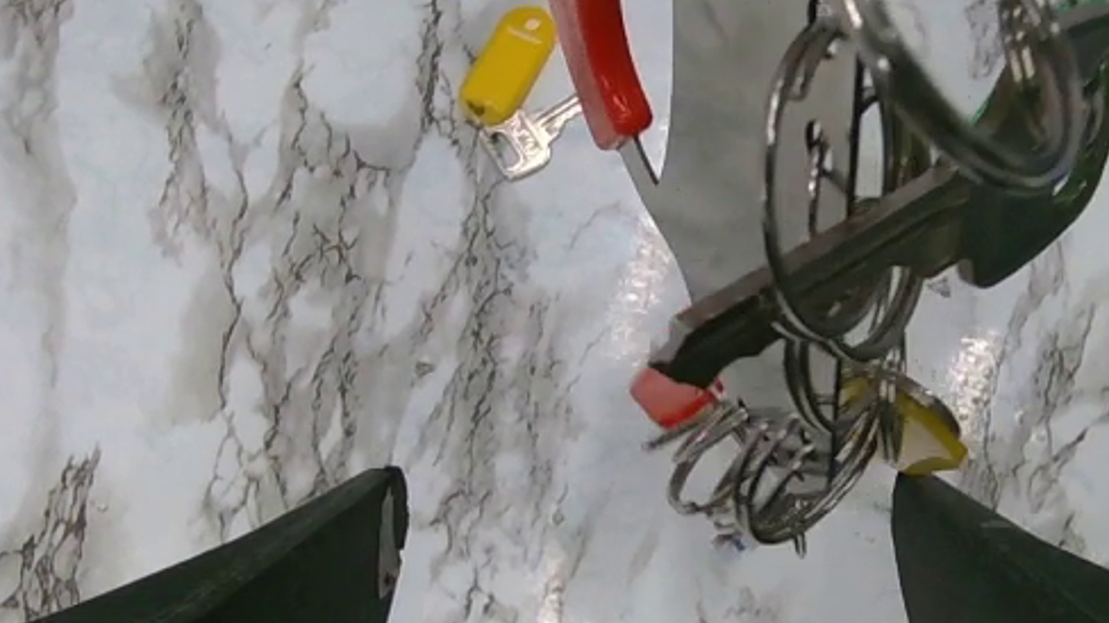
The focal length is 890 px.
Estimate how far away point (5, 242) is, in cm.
31.8
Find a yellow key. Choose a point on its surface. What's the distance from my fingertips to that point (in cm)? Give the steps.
Where the fingertips would meet: pixel (645, 491), depth: about 14.9 cm
Yellow key: pixel (507, 67), depth: about 32.0 cm
Forward = object depth - fingertip depth = 32.0 - 14.9 = 17.1 cm
Right of the fingertips: about -5.7 cm
Down from the fingertips: about -13.1 cm
Total distance = sqrt(forward^2 + right^2 + down^2) = sqrt(17.1^2 + (-5.7)^2 + (-13.1)^2) = 22.3 cm
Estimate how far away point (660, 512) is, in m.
0.304
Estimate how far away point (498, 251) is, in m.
0.316
